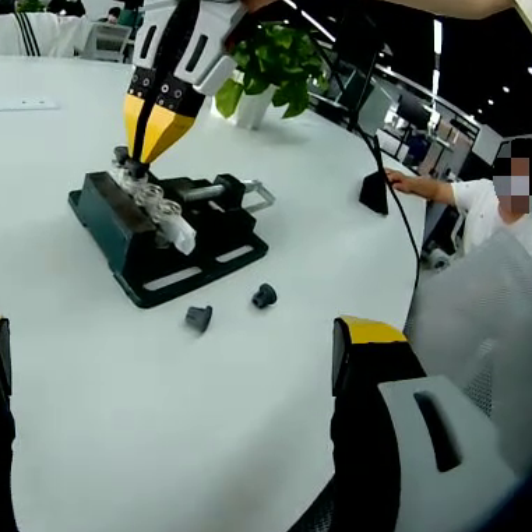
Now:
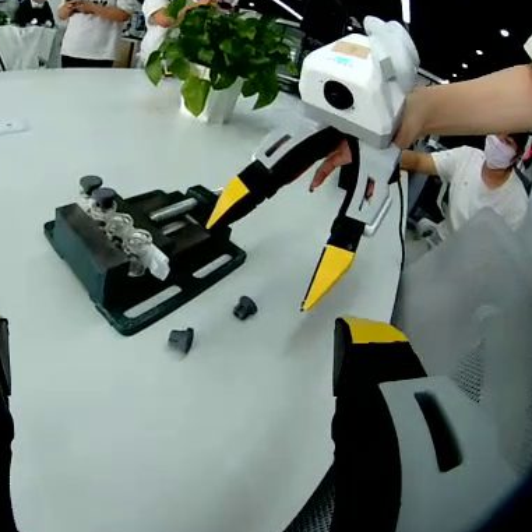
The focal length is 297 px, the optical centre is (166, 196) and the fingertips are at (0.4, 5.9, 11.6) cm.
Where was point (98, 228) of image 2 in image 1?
[126, 197]
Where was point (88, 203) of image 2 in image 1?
[120, 172]
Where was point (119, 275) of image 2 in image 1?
[144, 243]
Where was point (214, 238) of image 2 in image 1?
[238, 226]
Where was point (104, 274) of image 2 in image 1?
[129, 238]
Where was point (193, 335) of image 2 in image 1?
[211, 315]
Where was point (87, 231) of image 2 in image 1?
[115, 197]
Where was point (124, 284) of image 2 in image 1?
[148, 254]
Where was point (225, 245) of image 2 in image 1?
[248, 235]
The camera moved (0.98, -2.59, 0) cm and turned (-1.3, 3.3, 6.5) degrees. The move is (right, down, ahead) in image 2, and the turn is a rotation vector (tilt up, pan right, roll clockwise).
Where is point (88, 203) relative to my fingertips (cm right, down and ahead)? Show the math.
Same point in image 1: (120, 172)
Lens distortion: small
With the camera's turn undone = (120, 172) rotated by (1.3, -3.3, -6.5) degrees = (99, 171)
Shift in y = 171 - 203 = -32 px
Pixels from centre = 171 - 196 = -25 px
Depth = (focal length * move down - pixels from centre * move ahead) / shift = (297 * (-2.59) - (-25) * 0) / (-32) = (-769.23 - 0) / (-32) = -769.23 / (-32) = 24.0 cm
Right of the camera = (x - centre x) * depth / focal length = (88 - 166) * 24.0 / 297 = -6.3 cm
Down from the camera = (y - centre y) * depth / focal length = (203 - 196) * 24.0 / 297 = 0.6 cm
From the fingertips = (right, down, depth) - fingertips = (-6.3, 0.6, 24.0) - (0.4, 5.9, 11.6) = (-6.7, -5.3, 12.4) cm
Between the fingers? no
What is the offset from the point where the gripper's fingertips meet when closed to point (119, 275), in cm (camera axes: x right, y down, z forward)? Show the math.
Same point in image 1: (144, 243)
Lens distortion: too large to triangulate
Depth ≈ 20.4 cm
Right of the camera ≈ -3.3 cm
Down from the camera ≈ 5.6 cm
From the fingertips = (right, down, depth) - fingertips = (-3.3, 5.6, 20.4) - (0.4, 5.9, 11.6) = (-3.7, -0.3, 8.8) cm
Between the fingers? no
